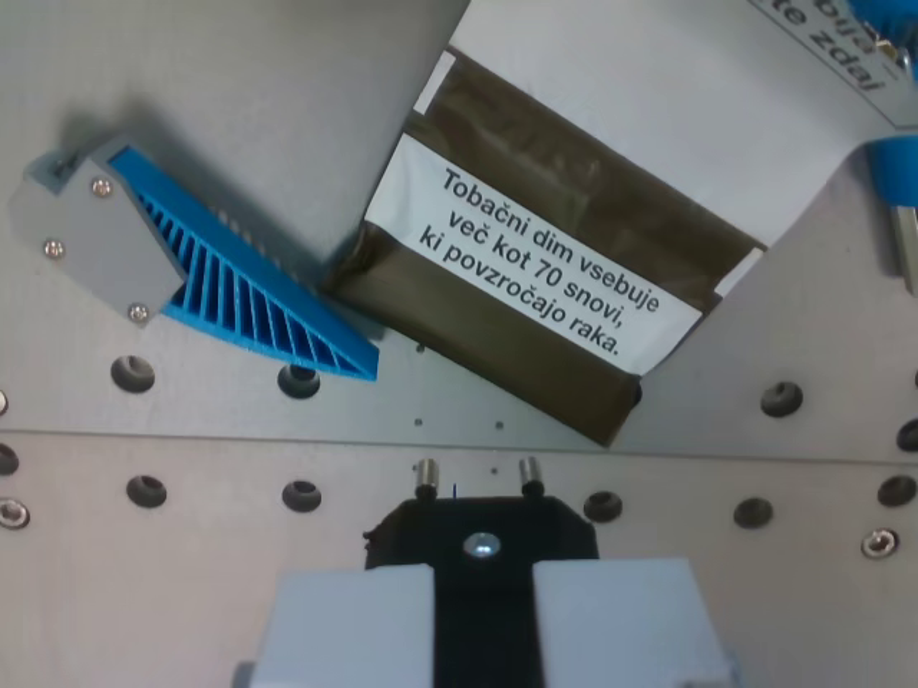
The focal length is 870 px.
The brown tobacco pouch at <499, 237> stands 1.6 cm high.
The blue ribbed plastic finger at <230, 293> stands 3.4 cm high.
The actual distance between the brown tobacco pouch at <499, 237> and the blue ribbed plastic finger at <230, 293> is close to 10.5 cm.
